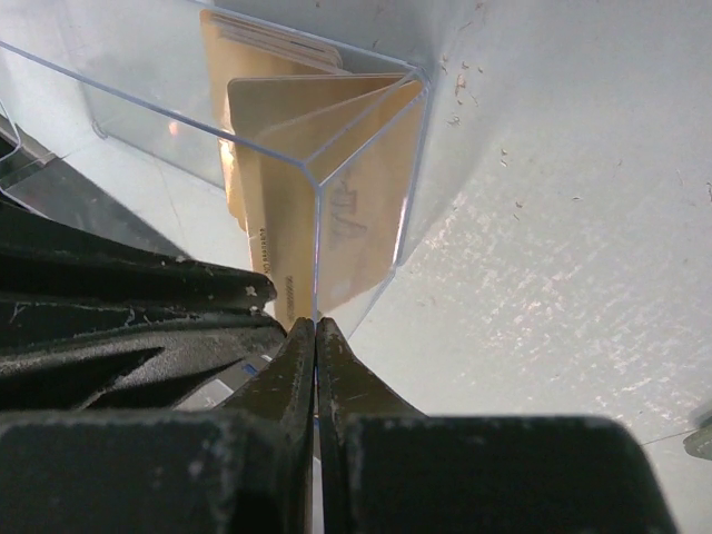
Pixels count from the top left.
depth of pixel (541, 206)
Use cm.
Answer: 15.1
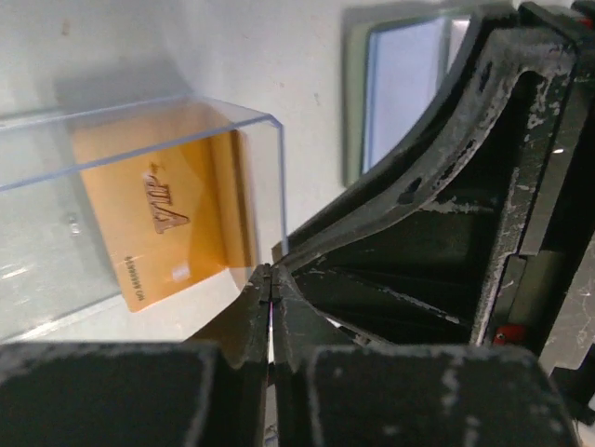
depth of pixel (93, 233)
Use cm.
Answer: 17.2
